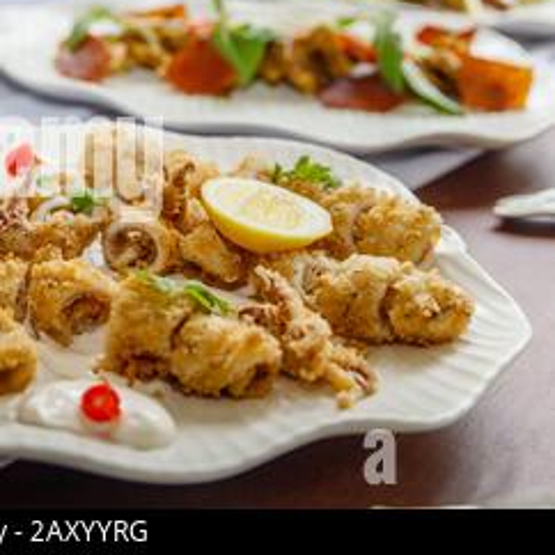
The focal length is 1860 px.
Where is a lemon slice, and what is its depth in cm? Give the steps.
Location: (264, 214)
Opposite edges: (200, 196), (329, 232)
Apparent size = √((329 − 200)² + (232 − 196)²) = 134 px
Real size ≈ 5.5 cm
Distance from the camera = focal length × real size ÷ apparent size = 1860 × 5.5 ÷ 134 = 76.3 cm
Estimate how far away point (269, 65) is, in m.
1.032
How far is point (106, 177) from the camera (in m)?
0.830
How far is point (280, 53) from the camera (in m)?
1.033
